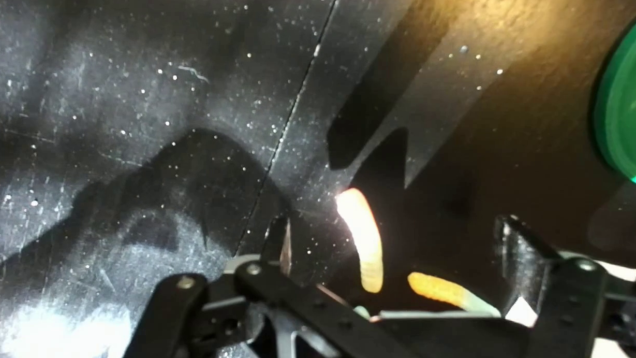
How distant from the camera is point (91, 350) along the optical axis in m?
0.191

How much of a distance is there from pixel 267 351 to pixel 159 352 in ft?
0.112

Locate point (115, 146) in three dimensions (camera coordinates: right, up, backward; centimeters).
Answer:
(-8.2, 1.3, -15.5)

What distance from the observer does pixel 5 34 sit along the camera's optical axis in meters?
0.139

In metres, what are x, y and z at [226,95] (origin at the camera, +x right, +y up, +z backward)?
(-0.036, 0.033, -0.150)

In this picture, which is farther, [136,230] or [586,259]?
[136,230]

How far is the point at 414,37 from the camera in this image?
0.476 ft

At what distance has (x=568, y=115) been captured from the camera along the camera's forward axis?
0.521 feet

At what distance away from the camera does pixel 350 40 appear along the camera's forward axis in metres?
0.145

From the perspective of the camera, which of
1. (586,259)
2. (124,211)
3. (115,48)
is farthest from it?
(124,211)

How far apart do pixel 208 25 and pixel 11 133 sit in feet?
0.295

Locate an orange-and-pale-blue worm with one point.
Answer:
(448, 291)

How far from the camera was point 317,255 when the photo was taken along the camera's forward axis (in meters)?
0.177

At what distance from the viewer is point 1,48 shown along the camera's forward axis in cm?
14.1

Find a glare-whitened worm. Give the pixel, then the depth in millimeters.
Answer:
[366,238], 175 millimeters

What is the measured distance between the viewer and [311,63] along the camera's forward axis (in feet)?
0.482

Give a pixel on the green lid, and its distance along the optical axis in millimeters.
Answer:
[627,104], 154 millimeters

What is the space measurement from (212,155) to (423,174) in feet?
0.295

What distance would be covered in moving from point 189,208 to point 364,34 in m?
0.102
